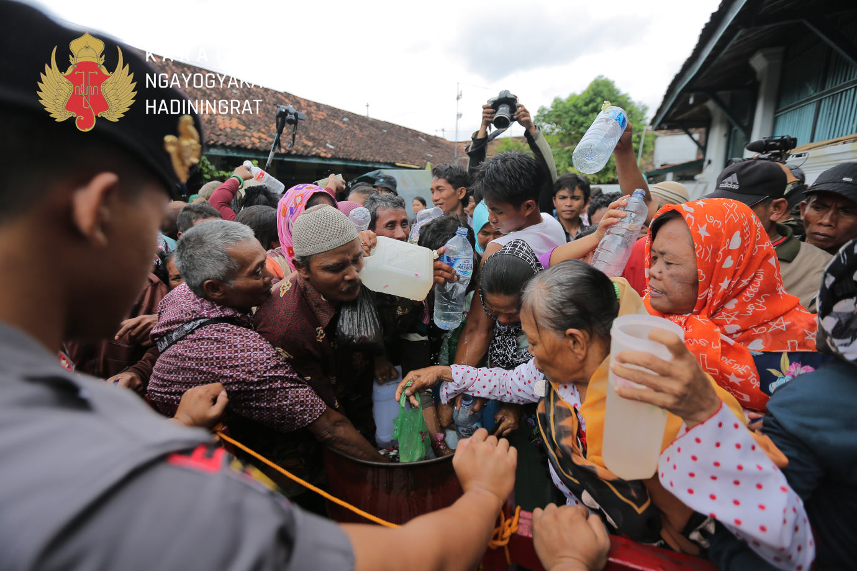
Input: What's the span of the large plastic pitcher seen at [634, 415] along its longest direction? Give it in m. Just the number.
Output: 0.29
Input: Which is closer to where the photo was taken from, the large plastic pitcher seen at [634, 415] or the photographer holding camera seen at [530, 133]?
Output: large plastic pitcher
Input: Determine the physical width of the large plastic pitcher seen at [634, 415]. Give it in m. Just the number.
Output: 0.11
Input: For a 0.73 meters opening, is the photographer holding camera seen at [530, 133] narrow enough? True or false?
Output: true
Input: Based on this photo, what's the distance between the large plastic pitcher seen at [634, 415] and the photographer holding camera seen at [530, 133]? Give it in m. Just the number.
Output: 1.72
